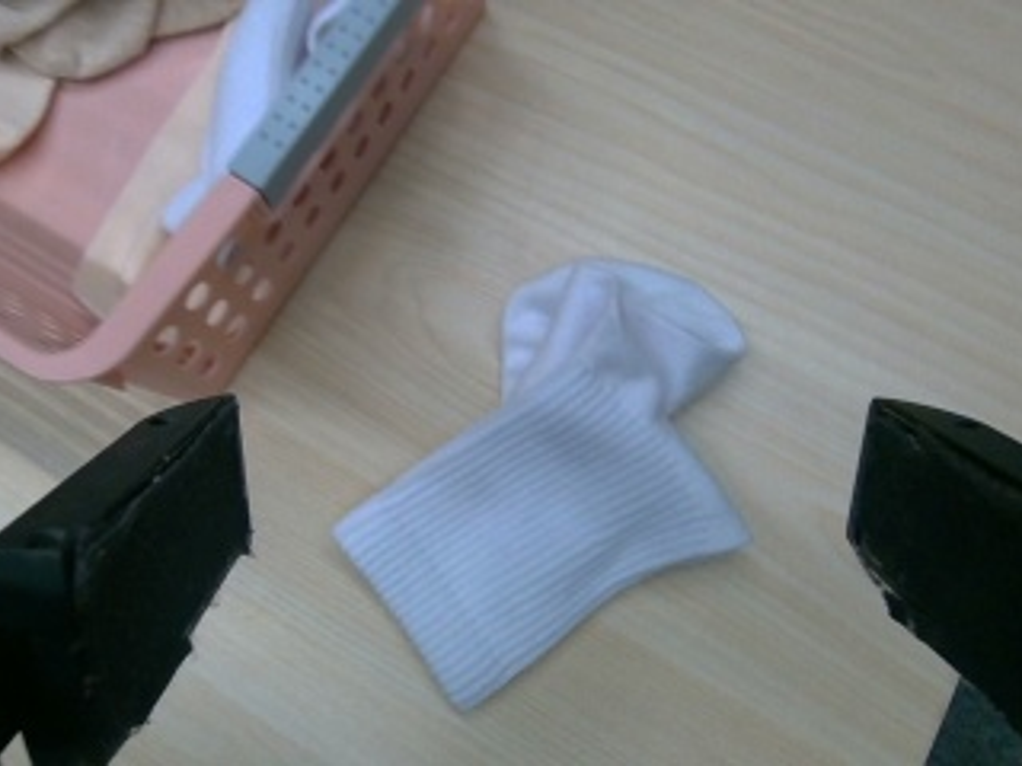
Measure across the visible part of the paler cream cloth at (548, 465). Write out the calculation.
Physical size: about 14.3 cm
Edge pixels: (364, 577), (741, 349)
Size in pixels = sqrt((741 - 364)^2 + (577 - 349)^2) = 441 px
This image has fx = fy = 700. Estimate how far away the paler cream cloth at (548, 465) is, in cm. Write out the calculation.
Distance = focal length * physical size / size in pixels = 700 * 14.3 / 441 = 22.7 cm
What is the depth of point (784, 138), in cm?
25.8
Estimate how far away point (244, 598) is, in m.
0.227
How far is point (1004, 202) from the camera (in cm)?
24.9
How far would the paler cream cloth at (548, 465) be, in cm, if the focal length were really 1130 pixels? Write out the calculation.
Distance = focal length * physical size / size in pixels = 1130 * 14.3 / 441 = 36.6 cm
